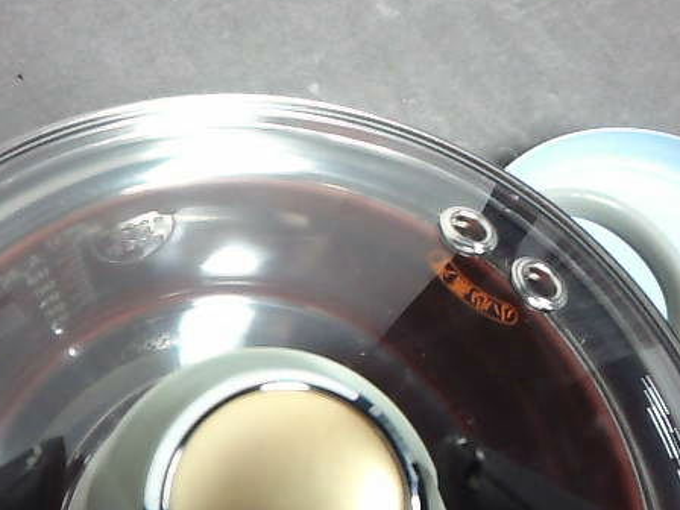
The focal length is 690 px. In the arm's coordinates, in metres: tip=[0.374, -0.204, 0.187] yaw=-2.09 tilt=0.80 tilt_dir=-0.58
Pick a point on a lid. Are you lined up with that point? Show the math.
Lid: at (149, 240)
Spot straight below the gripper: (253, 457)
Offset right in the picture ≈ -0.028 m
Offset up in the picture ≈ 0.075 m
Picture right, in the arm's axes = (cos(yaw), sin(yaw)) = (cos(-2.09), sin(-2.09)) = (-0.496, -0.868)
Picture up, in the arm's axes = (-sin(yaw), cos(yaw)) = (0.868, -0.496)
Move = offset right × picture right + offset up × picture up = -0.028 × (-0.496, -0.868) + 0.075 × (0.868, -0.496) = (0.079, -0.013) m
Target = tip + move = (0.374, -0.204) + (0.079, -0.013) = (0.453, -0.217) m
Distance to move = √(0.079² + (-0.013)²) = 0.080 m
Lined up (within 0.02 m)? 0.080 ≥ 0.02, so no
